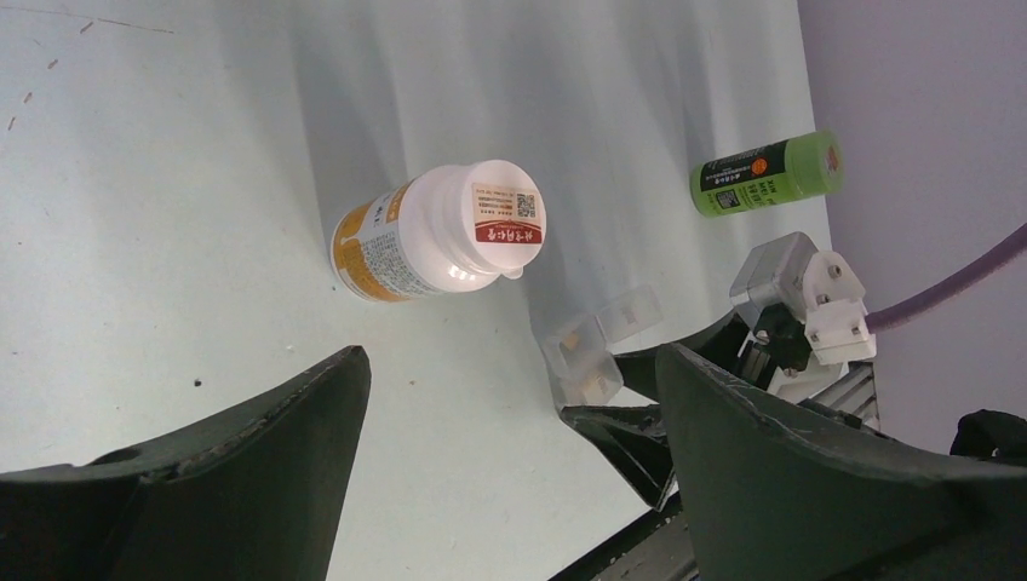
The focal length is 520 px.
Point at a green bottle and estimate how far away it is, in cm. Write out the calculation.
Location: (790, 170)
Edges: (760, 148), (773, 205)
Span in pixels = √((773 - 760)² + (205 - 148)²) = 58 px
Real span ≈ 4.7 cm
Depth = focal length × real span / span in pixels = 520 × 4.7 / 58 = 42.1 cm
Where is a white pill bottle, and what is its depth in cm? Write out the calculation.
Location: (447, 235)
Edges: (429, 170), (446, 291)
Span in pixels = √((446 - 429)² + (291 - 170)²) = 122 px
Real span ≈ 4.6 cm
Depth = focal length × real span / span in pixels = 520 × 4.6 / 122 = 19.6 cm
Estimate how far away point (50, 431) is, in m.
0.179
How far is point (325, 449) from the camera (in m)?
0.115
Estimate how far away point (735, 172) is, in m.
0.429
